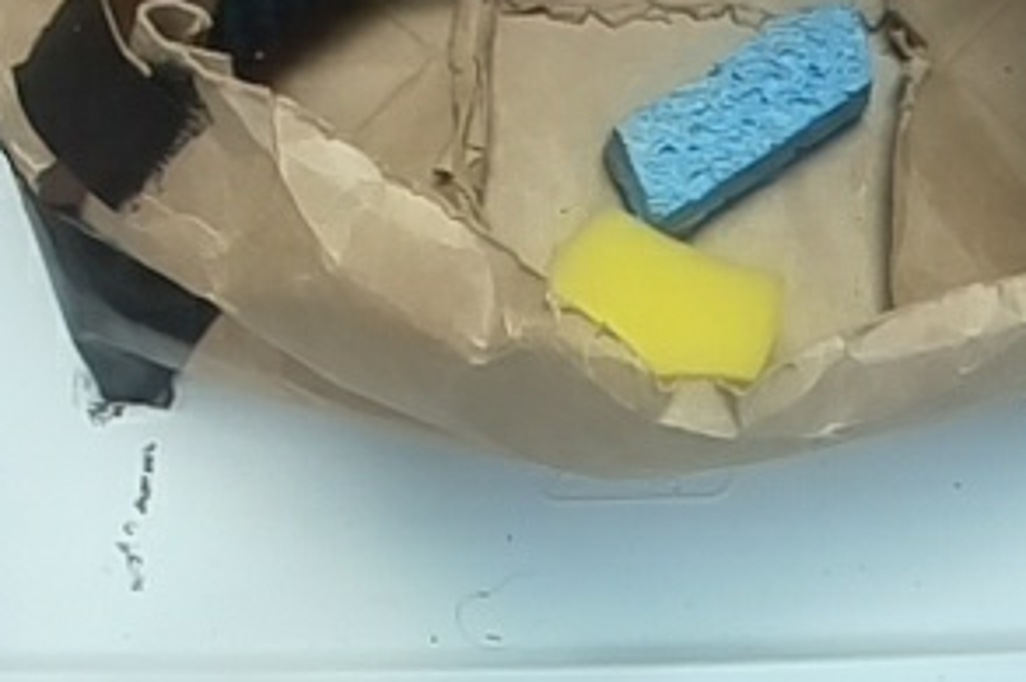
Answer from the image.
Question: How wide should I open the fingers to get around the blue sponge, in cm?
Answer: Around 2.9 cm

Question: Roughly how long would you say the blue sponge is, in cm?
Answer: Around 6.8 cm

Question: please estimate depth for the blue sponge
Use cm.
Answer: Around 27.3 cm

